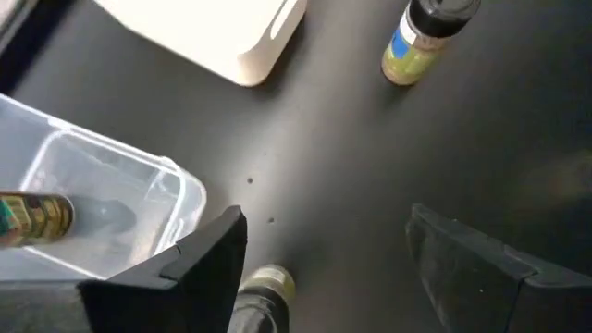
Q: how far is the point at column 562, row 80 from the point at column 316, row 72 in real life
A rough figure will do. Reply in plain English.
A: In the real scene, the point at column 316, row 72 and the point at column 562, row 80 are separated by 0.25 metres, point to point.
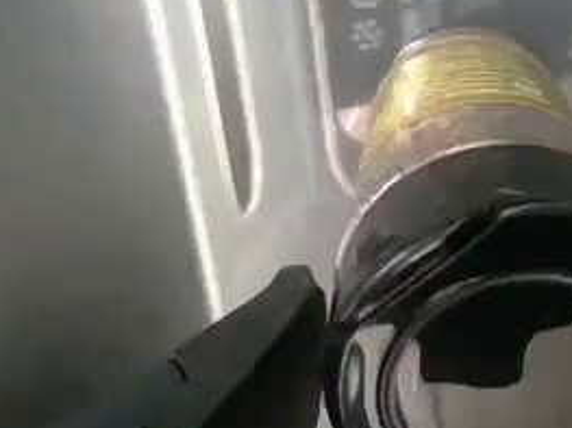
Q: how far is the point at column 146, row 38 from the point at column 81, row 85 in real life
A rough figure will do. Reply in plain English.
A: In the real scene, the point at column 81, row 85 and the point at column 146, row 38 are separated by 0.02 metres, point to point.
